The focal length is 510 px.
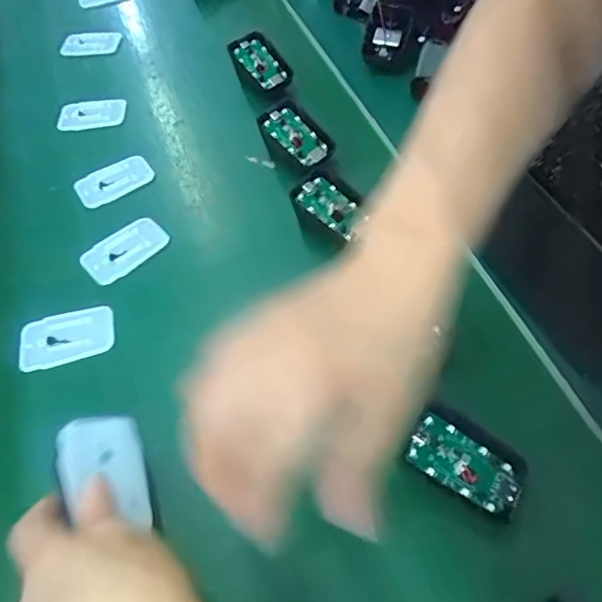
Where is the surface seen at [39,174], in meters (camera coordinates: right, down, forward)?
(-0.247, -0.119, 0.481)

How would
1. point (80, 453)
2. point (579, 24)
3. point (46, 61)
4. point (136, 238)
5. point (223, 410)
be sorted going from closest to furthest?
point (223, 410) → point (579, 24) → point (80, 453) → point (136, 238) → point (46, 61)

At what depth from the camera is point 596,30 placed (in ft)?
0.82

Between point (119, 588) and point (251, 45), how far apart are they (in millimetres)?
499

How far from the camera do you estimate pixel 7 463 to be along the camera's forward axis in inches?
17.61

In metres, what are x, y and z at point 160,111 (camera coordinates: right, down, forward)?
(-0.146, -0.197, 0.531)

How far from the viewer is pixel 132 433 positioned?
301mm

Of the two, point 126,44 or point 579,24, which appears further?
point 126,44

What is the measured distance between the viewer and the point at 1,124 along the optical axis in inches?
20.59

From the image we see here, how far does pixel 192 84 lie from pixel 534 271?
402 millimetres

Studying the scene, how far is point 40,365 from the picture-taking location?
1.221 ft

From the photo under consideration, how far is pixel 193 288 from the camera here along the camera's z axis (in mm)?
447

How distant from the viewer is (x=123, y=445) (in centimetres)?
29.5

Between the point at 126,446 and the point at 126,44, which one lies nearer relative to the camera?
the point at 126,446

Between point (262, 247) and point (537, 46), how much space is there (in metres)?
0.27

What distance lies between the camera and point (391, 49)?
20.88 inches

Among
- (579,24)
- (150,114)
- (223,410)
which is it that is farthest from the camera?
(150,114)

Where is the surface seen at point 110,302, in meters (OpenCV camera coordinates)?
(-0.155, 0.001, 0.416)

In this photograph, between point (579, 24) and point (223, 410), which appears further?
point (579, 24)

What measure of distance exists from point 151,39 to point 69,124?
0.547ft

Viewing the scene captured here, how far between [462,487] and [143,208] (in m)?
0.34

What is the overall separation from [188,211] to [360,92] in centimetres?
21.9

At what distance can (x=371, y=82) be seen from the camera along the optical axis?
1.718 ft
